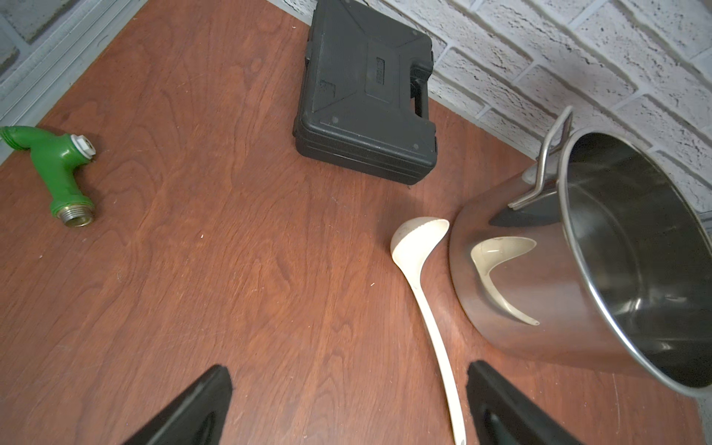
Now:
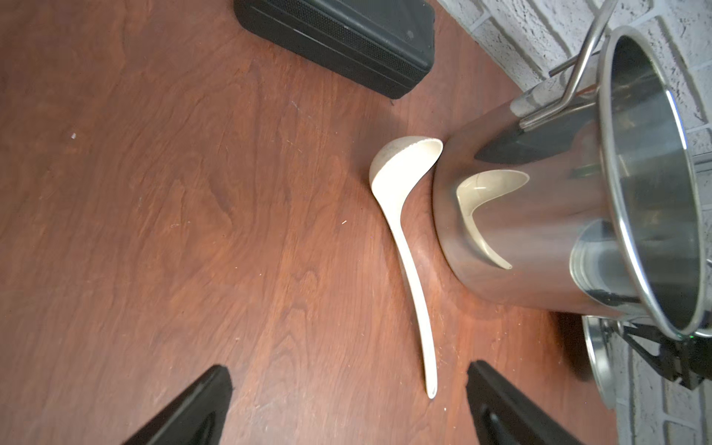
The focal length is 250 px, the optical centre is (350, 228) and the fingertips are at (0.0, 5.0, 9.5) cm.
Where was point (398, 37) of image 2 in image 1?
[406, 150]
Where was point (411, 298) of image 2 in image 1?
[434, 350]
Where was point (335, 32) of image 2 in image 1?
[361, 153]
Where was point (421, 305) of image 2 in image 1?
[443, 357]
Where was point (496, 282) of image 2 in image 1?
[523, 338]
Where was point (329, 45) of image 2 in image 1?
[358, 160]
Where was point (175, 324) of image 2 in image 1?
[251, 362]
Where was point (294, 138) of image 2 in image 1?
[334, 222]
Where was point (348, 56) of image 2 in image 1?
[372, 164]
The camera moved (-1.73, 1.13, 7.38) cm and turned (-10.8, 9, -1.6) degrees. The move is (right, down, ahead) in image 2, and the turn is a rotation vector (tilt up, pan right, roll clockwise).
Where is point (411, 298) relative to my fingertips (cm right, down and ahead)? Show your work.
In image 1: (434, 350)
Lens distortion: small
With the camera's turn undone = (434, 350) rotated by (10.8, -9, 1.6) degrees = (386, 294)
Parallax in x = 386 - 411 = -25 px
Pixels from centre = 386 - 350 = 36 px
Depth = (focal length * move right - pixels from centre * move ahead) / parallax = (250 * (-1.73) - 36 * 7.38) / (-25) = (-432.5 - 265.68) / (-25) = -698.18 / (-25) = 27.9 cm
Right of the camera ≈ 6.8 cm
Down from the camera ≈ 7.3 cm
Offset = (right, down, depth) - fingertips = (6.8, 7.3, 27.9) - (0.0, 5.0, 9.5) = (6.8, 2.3, 18.4) cm
Would closing now pinch that exact spot? no
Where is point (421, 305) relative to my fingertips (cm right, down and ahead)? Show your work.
In image 1: (443, 357)
Lens distortion: small
With the camera's turn undone = (443, 357) rotated by (10.8, -9, 1.6) degrees = (393, 300)
Parallax in x = 393 - 421 = -28 px
Pixels from centre = 393 - 350 = 43 px
Depth = (focal length * move right - pixels from centre * move ahead) / parallax = (250 * (-1.73) - 43 * 7.38) / (-28) = (-432.5 - 317.34) / (-28) = -749.84 / (-28) = 26.8 cm
Right of the camera ≈ 7.6 cm
Down from the camera ≈ 7.7 cm
Offset = (right, down, depth) - fingertips = (7.6, 7.7, 26.8) - (0.0, 5.0, 9.5) = (7.6, 2.7, 17.3) cm
Would closing now pinch that exact spot? no
